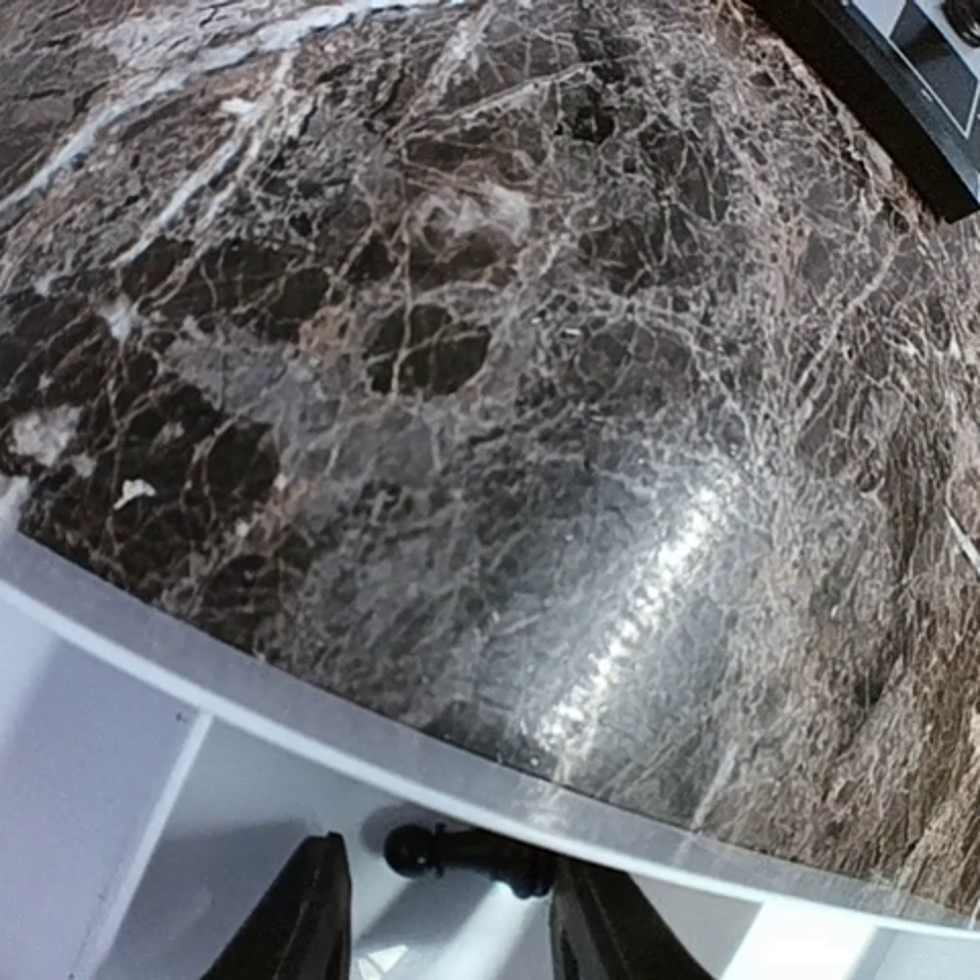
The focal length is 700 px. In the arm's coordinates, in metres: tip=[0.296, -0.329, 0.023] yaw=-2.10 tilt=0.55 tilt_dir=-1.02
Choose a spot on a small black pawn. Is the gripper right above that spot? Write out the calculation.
Small black pawn: pixel (417, 852)
Where the gripper would land: (448, 860)
Error right in the image ≈ -0.004 m
Error up in the image ≈ 0.001 m
Image right, in the arm's axes = (cos(yaw), sin(yaw)) = (cos(-2.10), sin(-2.10)) = (-0.505, -0.863)
Image up, in the arm's axes = (-sin(yaw), cos(yaw)) = (0.863, -0.505)
Move = error right × image right + error up × image up = -0.004 × (-0.505, -0.863) + 0.001 × (0.863, -0.505) = (0.003, 0.003) m
Goal = tip + move = (0.296, -0.329) + (0.003, 0.003) = (0.299, -0.326) m
Length of the move = √(0.003² + 0.003²) = 0.004 m
Lined up (within 0.02 m)? 0.004 < 0.02, so yes
